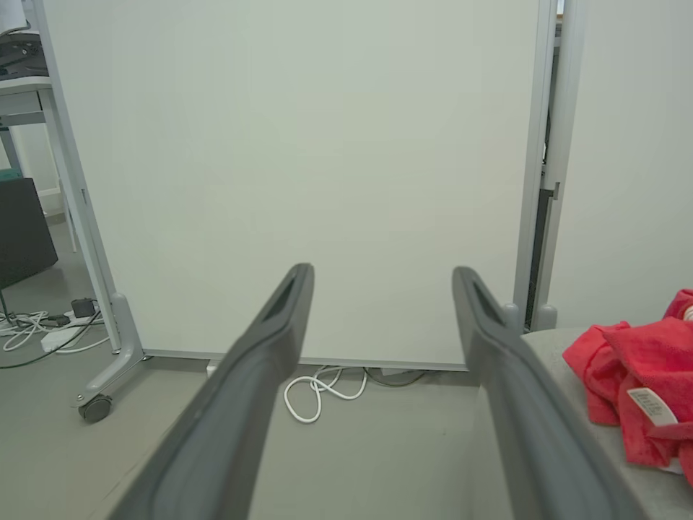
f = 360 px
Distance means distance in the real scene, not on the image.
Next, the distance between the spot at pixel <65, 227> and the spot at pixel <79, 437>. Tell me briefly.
2283mm
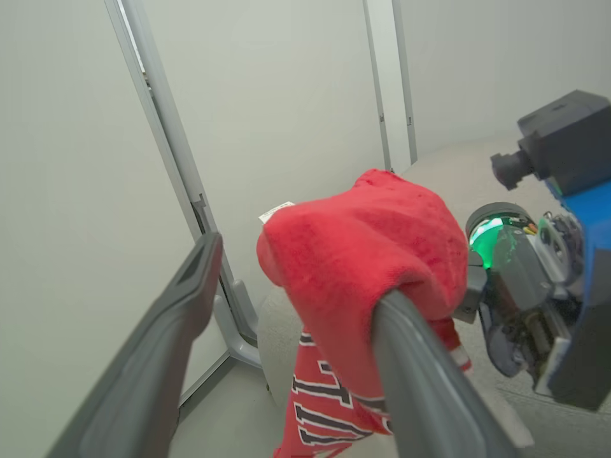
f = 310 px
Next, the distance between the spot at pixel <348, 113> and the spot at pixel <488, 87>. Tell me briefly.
505mm
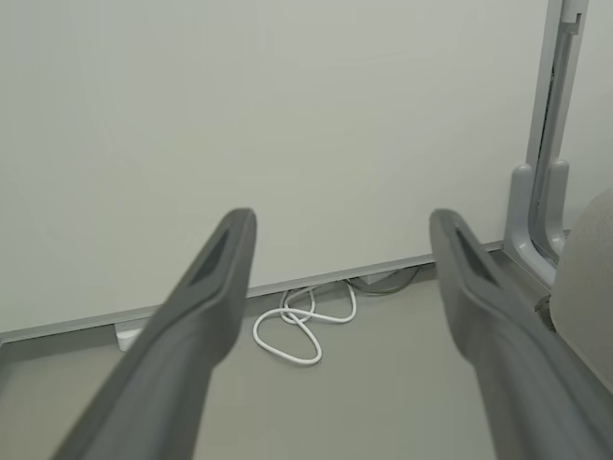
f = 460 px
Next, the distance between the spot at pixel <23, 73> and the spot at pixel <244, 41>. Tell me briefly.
289mm
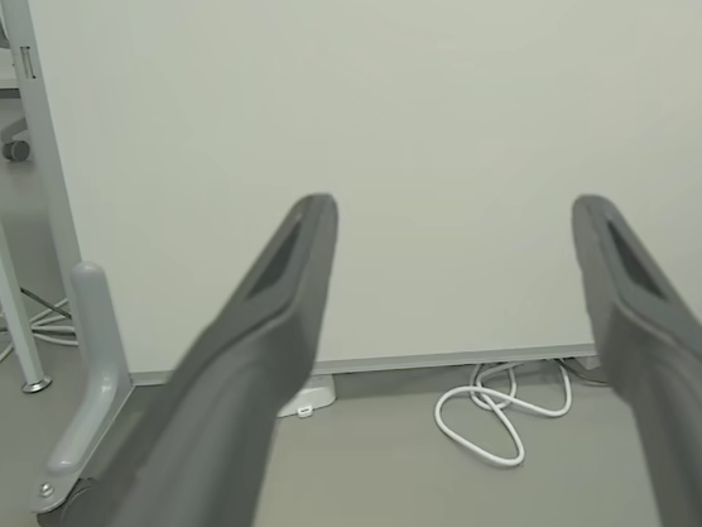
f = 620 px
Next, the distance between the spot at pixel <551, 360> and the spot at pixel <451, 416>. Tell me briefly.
194mm
